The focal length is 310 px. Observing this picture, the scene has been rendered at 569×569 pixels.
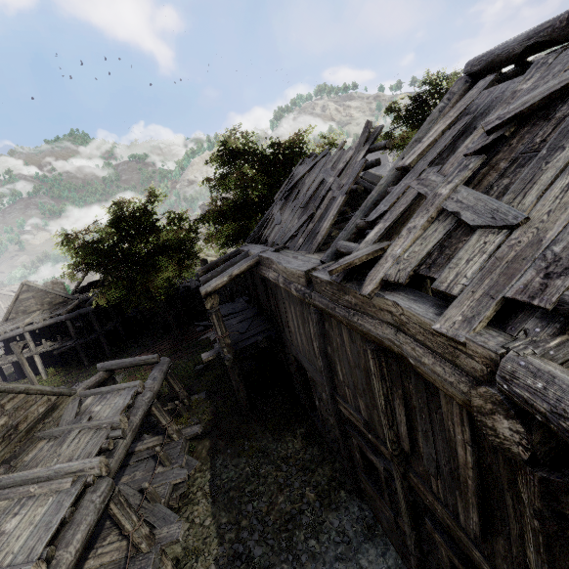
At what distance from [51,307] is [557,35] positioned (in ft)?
120

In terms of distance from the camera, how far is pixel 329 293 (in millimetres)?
5895

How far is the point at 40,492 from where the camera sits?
21.1 ft

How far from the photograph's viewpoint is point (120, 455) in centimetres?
806

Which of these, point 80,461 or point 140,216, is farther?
point 140,216

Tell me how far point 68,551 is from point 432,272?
25.7ft

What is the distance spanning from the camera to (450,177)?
469 centimetres

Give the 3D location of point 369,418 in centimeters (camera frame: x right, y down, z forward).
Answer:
(163, 261, 606)

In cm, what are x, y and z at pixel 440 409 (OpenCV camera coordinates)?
(185, 149, 376)

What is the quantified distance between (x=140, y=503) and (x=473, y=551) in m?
8.01

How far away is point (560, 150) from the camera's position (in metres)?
3.51

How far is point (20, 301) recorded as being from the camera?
29318 millimetres

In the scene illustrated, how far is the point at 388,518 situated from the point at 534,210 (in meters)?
6.22

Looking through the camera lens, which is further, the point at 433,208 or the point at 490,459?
the point at 433,208

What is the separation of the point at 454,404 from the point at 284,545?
7.65m

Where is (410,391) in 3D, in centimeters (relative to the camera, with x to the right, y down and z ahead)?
(171, 146, 430)

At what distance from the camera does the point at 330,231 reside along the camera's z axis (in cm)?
900

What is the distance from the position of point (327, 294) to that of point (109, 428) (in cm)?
732

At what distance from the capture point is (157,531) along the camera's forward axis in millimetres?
7843

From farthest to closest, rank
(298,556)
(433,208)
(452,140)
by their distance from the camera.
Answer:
(298,556) → (452,140) → (433,208)

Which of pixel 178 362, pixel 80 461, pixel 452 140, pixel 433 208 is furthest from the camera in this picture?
pixel 178 362

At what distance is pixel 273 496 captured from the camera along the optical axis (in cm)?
951

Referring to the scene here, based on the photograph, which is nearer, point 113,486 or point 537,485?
point 537,485
